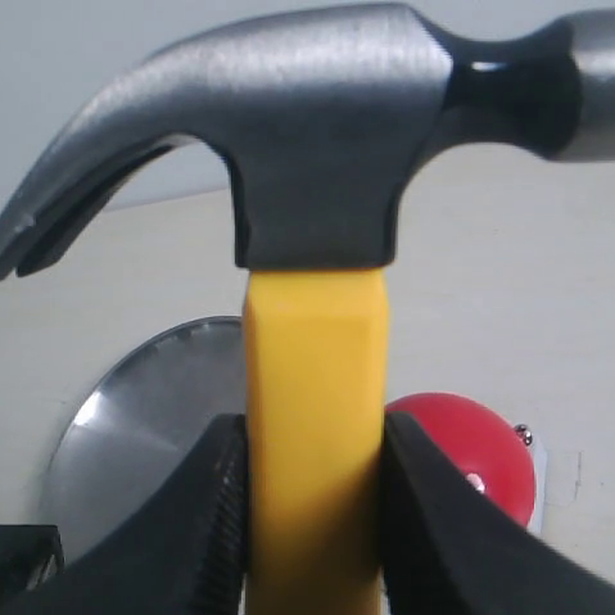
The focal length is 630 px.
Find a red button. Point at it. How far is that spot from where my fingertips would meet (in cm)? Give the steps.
Where the fingertips would meet: pixel (314, 460), depth ≈ 12.0 cm
Red button: pixel (476, 450), depth ≈ 28.7 cm
Ahead = object depth - fingertip depth = 28.7 - 12.0 = 16.7 cm
Right of the fingertips ≈ 7.6 cm
Down from the fingertips ≈ 4.2 cm
Distance = √(ahead² + right² + down²) = √(16.7² + 7.6² + 4.2²) = 18.8 cm
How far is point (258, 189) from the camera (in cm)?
8.8
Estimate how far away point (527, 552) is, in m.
0.072
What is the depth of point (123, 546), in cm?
7.3
